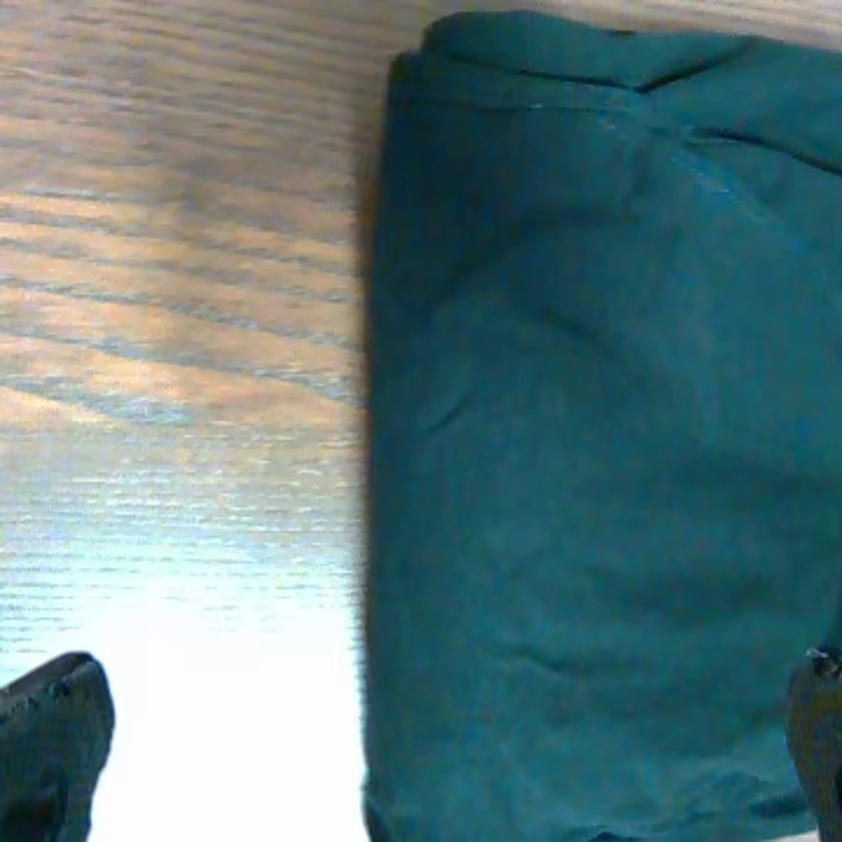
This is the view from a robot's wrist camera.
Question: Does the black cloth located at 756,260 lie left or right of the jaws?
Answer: right

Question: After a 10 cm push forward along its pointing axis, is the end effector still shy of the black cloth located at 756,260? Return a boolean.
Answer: true

